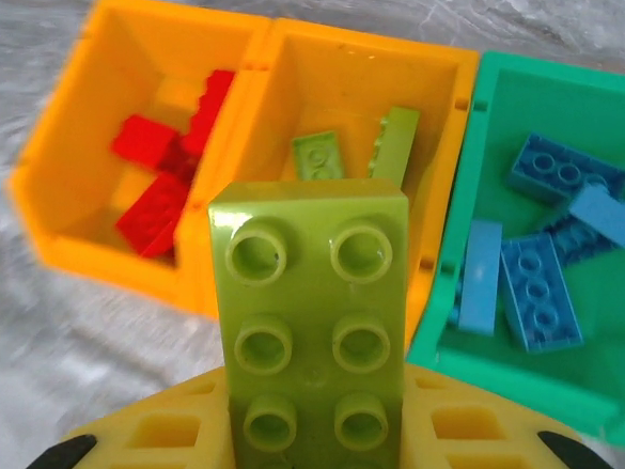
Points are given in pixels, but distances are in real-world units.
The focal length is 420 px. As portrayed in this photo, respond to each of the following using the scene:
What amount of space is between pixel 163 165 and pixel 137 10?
0.098 metres

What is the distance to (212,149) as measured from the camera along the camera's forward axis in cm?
22.8

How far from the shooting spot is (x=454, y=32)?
0.318 meters

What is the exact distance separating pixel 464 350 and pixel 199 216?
16.5cm

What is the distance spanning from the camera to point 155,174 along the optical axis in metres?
0.292

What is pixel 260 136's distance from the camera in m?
0.242

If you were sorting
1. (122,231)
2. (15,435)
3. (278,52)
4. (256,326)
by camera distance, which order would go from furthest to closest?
1. (15,435)
2. (122,231)
3. (278,52)
4. (256,326)

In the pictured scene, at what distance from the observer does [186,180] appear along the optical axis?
0.275m

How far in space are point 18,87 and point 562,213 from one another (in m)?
0.424

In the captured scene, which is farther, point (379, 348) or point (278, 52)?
point (278, 52)

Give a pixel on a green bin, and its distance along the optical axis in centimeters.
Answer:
(565, 102), 22.7 centimeters

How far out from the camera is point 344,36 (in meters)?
0.236

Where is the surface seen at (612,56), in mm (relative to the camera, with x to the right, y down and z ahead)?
(217, -129, 299)

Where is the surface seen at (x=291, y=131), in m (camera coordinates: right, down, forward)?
(-0.015, -0.073, 0.296)

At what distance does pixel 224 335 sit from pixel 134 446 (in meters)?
0.020

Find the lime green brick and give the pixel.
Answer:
(314, 327)

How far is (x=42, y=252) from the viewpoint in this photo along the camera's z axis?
26.6 cm

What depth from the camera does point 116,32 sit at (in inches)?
10.77

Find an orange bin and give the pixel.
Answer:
[139,60]

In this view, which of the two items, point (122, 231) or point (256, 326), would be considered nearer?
point (256, 326)
